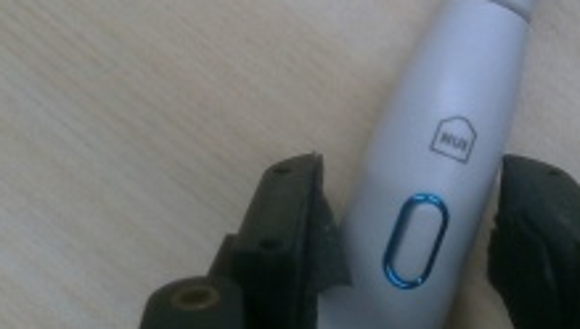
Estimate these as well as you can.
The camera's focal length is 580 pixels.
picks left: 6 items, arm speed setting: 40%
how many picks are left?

6 items

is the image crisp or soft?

It's soft and a bit blurry, with little fine detail.

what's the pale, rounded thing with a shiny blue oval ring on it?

It looks like the handle of an electric toothbrush, with a button inside the blue ring.

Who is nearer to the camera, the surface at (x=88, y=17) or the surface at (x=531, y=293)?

the surface at (x=531, y=293)

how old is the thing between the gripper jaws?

can't tell from a photo

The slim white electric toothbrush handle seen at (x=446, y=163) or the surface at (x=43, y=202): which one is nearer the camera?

the slim white electric toothbrush handle seen at (x=446, y=163)

